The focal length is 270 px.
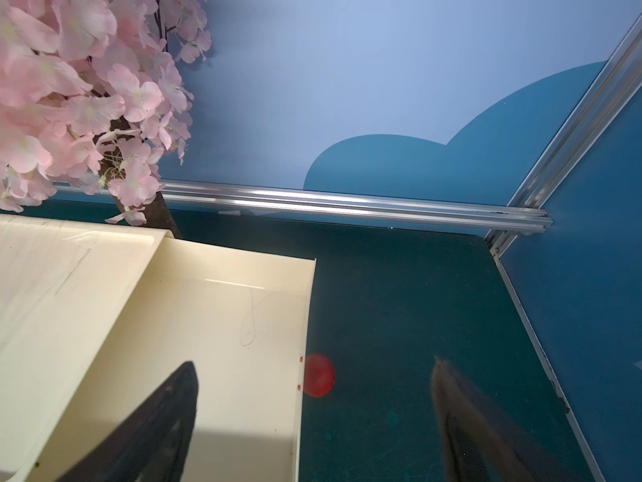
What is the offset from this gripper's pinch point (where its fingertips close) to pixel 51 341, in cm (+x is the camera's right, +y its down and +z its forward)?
(-19.7, 2.3, 9.6)

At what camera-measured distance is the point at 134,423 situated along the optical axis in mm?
68

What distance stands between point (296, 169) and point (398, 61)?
0.779ft

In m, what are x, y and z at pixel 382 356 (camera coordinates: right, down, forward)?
(0.095, 0.166, 0.433)

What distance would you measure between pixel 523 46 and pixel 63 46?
49.9 centimetres

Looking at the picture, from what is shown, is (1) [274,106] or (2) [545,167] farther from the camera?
(2) [545,167]

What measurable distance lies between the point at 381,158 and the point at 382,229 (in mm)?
160

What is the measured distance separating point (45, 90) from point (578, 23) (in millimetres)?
566

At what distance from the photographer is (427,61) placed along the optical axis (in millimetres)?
380

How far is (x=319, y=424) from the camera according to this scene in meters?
0.369

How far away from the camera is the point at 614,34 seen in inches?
14.14

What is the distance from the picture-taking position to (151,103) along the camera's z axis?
0.721ft

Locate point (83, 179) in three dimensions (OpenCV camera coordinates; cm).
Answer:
(-21.5, -5.2, 23.1)

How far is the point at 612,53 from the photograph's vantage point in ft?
1.238

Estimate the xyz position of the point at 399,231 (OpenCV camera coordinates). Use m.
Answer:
(0.171, -0.020, 0.598)

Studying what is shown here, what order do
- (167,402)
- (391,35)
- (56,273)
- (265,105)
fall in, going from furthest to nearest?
(265,105) > (391,35) > (56,273) > (167,402)

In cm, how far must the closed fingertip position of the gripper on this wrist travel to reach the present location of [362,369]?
35.3

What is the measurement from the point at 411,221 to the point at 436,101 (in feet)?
0.675

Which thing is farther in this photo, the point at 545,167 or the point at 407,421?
the point at 545,167

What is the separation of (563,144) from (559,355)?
316 millimetres

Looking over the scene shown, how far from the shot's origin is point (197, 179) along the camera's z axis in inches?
21.33

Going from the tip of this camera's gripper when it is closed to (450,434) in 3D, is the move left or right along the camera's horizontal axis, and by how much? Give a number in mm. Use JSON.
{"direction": "right", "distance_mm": 45}

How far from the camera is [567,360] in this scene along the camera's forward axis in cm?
44.0

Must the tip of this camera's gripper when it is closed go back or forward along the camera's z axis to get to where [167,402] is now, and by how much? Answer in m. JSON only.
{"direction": "back", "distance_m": 0.019}

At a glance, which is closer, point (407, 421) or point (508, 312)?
point (407, 421)

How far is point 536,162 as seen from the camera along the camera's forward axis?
1.643ft

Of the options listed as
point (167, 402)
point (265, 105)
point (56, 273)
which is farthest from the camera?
point (265, 105)
